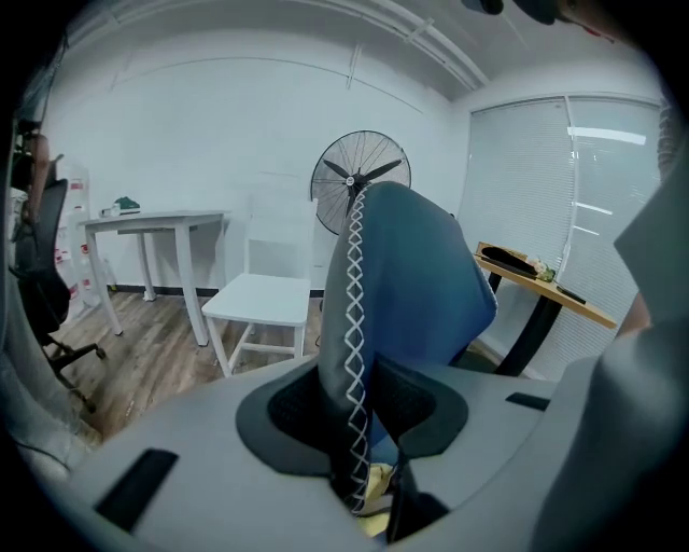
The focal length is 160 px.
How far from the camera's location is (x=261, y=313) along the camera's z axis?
51.1cm

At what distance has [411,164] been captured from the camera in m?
1.294

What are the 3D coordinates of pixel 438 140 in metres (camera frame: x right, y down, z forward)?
(0.946, -1.360, 1.225)

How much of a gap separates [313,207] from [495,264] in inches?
33.04

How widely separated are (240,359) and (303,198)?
1177mm

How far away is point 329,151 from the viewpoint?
3.395 feet

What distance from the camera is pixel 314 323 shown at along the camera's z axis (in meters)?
1.163

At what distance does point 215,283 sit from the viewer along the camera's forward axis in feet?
3.782

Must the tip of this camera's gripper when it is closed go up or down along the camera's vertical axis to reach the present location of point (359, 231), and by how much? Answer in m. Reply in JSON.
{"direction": "up", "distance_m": 0.082}

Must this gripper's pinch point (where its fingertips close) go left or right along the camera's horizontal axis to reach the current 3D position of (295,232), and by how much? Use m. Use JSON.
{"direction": "left", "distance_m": 0.257}

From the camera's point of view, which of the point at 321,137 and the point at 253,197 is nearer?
the point at 253,197

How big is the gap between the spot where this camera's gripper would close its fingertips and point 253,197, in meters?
0.883

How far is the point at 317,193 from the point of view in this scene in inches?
46.02

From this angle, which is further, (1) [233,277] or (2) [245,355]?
(1) [233,277]

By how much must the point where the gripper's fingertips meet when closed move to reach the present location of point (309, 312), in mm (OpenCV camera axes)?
(-300, 252, 1185)

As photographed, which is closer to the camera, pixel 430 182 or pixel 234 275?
pixel 234 275

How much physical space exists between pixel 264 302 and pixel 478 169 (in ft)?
6.911

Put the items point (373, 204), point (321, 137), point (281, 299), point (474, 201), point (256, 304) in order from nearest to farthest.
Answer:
point (373, 204), point (256, 304), point (281, 299), point (321, 137), point (474, 201)

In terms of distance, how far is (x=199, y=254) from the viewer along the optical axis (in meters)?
1.028

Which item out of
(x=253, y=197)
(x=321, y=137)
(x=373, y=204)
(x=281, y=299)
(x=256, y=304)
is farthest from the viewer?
(x=321, y=137)

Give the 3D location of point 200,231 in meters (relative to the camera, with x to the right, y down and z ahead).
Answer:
(-1.093, -0.332, 0.968)

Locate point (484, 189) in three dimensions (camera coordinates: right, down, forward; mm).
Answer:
(1344, -826, 1163)

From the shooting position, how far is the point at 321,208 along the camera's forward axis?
118.0 cm

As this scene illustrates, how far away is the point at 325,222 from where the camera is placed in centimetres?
118.5

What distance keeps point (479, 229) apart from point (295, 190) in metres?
1.695

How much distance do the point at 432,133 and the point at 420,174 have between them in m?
0.486

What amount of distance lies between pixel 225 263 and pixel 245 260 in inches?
22.99
